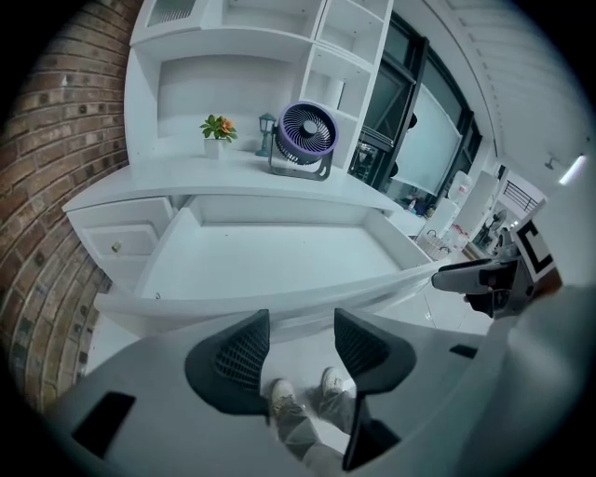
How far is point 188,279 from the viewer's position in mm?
209

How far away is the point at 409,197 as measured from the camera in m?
1.969

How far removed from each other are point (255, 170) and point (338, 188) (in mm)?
230

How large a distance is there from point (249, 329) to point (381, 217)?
0.475m

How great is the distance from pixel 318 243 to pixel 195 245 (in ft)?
0.982

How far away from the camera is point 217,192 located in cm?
22.8

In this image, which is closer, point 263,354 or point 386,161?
point 263,354

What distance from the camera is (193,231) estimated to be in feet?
0.906

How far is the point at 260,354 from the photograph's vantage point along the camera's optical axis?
0.286ft

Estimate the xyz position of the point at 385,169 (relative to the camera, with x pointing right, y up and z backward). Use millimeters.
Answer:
(950, 808, -1349)

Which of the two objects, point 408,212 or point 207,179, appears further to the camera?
point 408,212

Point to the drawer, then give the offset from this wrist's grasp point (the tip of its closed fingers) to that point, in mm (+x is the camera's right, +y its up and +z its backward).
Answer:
(262,265), offset (-86, 2, -167)

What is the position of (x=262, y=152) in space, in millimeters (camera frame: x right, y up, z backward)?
(-171, 393, -555)

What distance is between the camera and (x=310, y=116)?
29.1 centimetres

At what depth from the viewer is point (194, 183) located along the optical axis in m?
0.220

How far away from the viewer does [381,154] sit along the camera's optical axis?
1.319 m

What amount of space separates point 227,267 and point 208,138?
17.41 inches

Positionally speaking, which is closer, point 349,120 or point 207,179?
point 207,179
